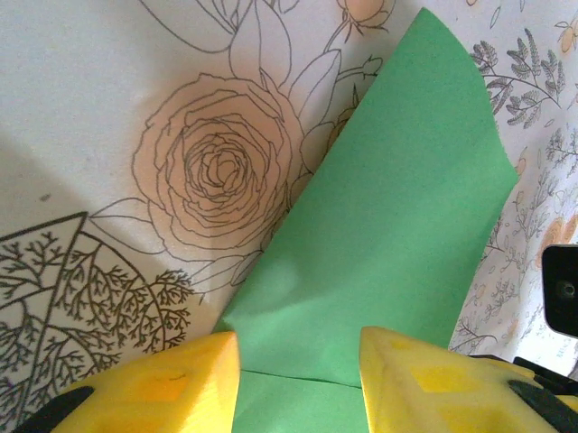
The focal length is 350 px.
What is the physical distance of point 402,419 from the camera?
6.0cm

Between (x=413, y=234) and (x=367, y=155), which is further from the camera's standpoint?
(x=413, y=234)

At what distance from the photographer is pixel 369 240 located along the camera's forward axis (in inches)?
4.24

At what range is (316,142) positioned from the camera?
90 mm

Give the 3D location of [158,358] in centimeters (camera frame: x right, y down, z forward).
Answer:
(-2.9, 3.1, 7.5)

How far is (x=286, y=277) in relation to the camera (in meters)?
0.094

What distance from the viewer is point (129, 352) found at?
0.076 m

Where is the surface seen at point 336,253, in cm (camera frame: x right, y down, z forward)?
(1.3, 1.0, 10.1)

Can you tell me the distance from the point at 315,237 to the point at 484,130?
79 millimetres

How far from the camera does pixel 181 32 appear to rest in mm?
63

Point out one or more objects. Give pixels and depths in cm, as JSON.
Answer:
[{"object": "creased paper", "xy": [397, 198], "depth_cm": 10.9}]

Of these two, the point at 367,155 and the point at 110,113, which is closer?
the point at 110,113

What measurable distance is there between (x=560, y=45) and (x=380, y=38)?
0.124 metres

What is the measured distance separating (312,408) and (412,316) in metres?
0.051

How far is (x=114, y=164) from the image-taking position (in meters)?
0.063

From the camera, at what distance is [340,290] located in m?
0.107

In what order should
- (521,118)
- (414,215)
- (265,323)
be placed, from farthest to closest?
(521,118) → (414,215) → (265,323)
